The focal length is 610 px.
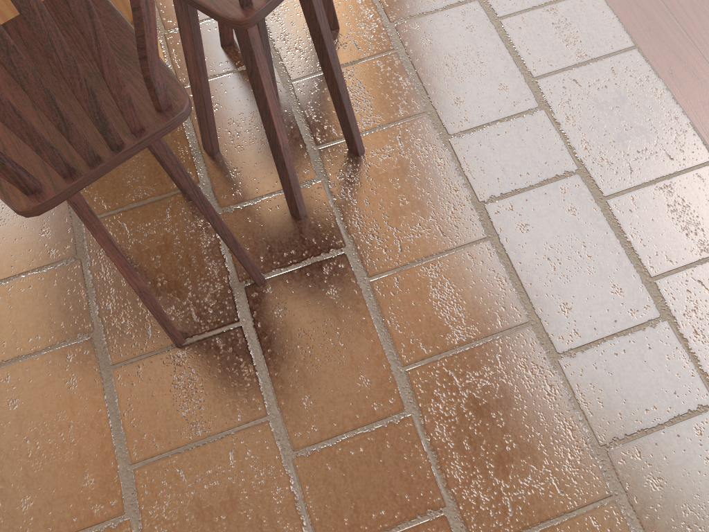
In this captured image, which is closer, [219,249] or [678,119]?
[219,249]

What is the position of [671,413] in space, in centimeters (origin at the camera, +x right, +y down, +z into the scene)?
(90, 41, 173)

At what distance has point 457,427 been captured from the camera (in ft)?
5.69

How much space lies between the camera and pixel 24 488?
1.71 metres

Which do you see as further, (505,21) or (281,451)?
(505,21)

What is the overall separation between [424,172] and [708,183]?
0.93m

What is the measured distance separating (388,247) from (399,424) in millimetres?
551

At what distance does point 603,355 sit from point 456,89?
3.41 feet

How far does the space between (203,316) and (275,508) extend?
60 centimetres

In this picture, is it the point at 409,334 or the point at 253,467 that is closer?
the point at 253,467

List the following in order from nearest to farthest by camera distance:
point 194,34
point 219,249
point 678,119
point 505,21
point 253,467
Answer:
point 194,34 → point 253,467 → point 219,249 → point 678,119 → point 505,21

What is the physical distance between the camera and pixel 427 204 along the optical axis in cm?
201

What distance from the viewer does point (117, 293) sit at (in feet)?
6.32

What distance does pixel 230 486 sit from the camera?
1692mm

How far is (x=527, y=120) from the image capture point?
2128 mm

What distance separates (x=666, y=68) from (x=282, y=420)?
1.80 metres

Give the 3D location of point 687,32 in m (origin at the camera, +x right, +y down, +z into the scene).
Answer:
(1.22, -0.86, 2.25)

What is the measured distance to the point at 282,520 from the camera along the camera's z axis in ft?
5.43

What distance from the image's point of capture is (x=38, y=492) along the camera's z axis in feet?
5.59

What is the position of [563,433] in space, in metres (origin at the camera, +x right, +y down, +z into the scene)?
(0.59, 0.47, 1.72)

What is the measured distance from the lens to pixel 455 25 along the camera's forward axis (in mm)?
2300

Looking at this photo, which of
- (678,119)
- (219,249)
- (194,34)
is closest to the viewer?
(194,34)

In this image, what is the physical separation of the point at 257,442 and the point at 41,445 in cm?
62
